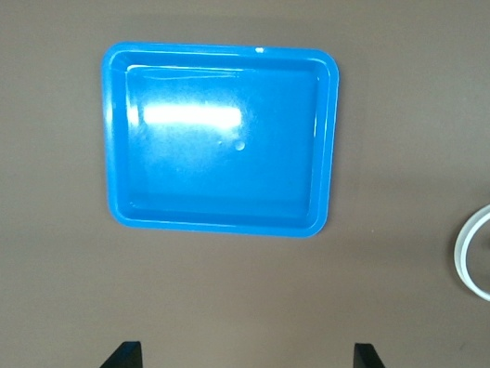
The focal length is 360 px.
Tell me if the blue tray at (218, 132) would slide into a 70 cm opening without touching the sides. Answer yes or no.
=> yes
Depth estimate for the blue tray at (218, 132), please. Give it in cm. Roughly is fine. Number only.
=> 54
